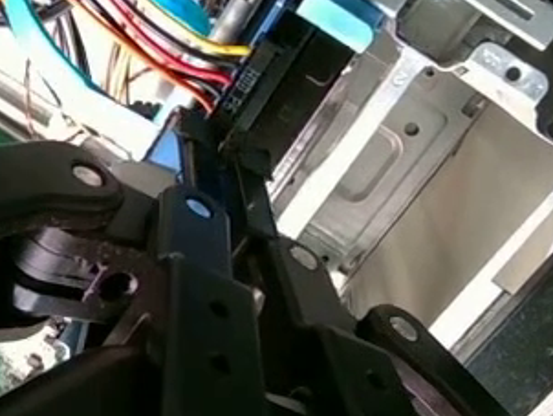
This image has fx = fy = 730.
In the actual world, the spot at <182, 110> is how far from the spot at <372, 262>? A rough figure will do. roughly 188mm
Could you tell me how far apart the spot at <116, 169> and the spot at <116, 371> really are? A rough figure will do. roughly 51mm
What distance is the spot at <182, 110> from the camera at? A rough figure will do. roughly 160mm
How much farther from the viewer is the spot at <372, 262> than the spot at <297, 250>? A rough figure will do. roughly 199mm
